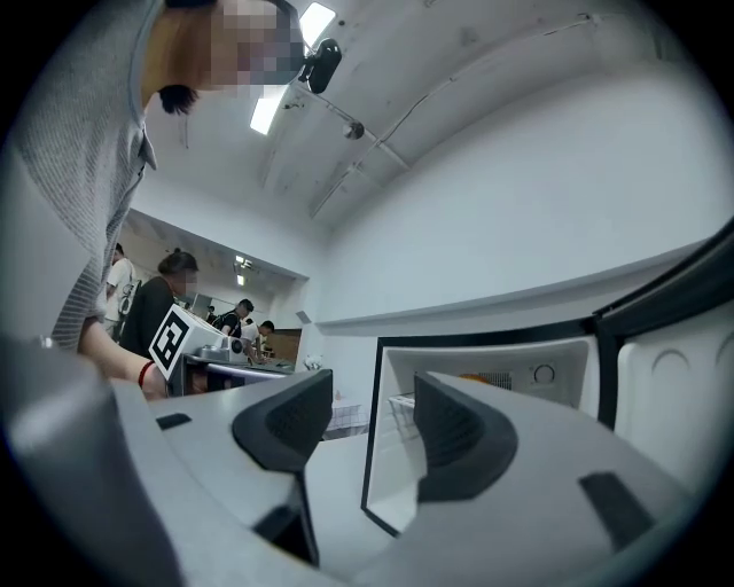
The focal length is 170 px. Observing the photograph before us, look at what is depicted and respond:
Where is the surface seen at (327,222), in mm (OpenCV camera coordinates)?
(-723, -1103, 2798)

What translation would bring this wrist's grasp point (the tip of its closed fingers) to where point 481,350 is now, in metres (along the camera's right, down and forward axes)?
(0.176, 0.042, 0.122)

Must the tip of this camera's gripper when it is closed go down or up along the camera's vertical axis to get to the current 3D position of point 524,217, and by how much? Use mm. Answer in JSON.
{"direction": "up", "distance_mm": 418}

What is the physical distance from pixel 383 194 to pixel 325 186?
3.021 feet

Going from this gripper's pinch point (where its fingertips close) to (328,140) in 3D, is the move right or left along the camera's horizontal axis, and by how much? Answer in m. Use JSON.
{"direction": "left", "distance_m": 0.459}

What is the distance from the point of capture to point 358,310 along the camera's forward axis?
162.0 cm

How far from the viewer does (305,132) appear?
146.5 centimetres

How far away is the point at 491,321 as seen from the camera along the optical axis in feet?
2.611

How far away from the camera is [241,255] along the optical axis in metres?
1.971

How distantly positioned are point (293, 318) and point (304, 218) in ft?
6.425

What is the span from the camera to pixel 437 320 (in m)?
1.069

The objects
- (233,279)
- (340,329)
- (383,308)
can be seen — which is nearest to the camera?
(383,308)

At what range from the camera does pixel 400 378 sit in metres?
0.388

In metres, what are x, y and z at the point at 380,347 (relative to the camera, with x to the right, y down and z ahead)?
(0.024, 0.143, 0.396)

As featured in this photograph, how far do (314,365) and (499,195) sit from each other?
5.601ft

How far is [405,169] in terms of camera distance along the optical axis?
1650mm

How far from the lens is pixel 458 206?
105.0 cm

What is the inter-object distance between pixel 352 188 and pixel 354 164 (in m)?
0.495

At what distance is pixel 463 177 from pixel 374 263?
1047 millimetres

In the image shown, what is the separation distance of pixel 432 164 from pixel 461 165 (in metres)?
0.364

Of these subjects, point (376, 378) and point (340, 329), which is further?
point (340, 329)

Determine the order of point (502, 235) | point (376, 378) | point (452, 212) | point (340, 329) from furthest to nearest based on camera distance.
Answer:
point (340, 329)
point (452, 212)
point (502, 235)
point (376, 378)

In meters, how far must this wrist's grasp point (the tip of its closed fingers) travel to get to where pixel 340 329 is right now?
1.939

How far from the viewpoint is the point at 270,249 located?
2155 mm

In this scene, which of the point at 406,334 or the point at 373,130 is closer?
the point at 406,334

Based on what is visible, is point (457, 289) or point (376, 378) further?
point (457, 289)

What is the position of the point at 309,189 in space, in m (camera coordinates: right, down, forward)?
(-0.904, -1.459, 2.295)
